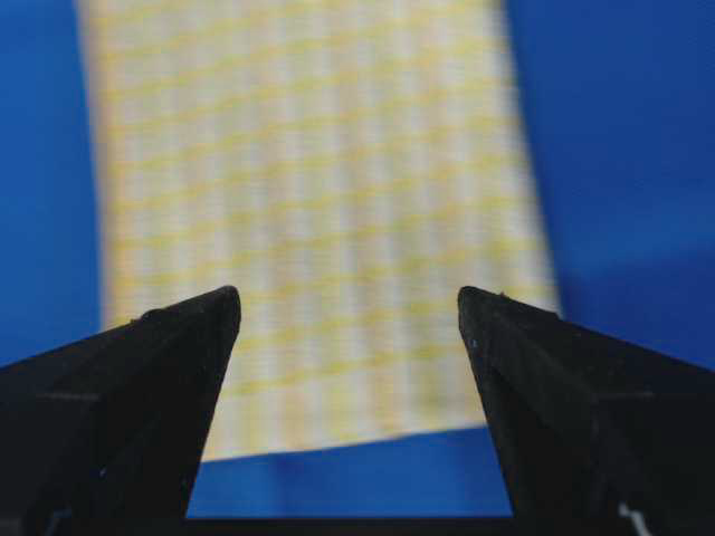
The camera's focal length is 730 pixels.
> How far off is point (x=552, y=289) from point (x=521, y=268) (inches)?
0.4 inches
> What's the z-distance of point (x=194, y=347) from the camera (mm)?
120 millimetres
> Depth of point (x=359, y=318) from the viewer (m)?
0.222 metres
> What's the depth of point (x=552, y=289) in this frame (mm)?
211 millimetres
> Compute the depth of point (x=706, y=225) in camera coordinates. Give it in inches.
8.0 inches
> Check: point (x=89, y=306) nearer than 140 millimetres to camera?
no
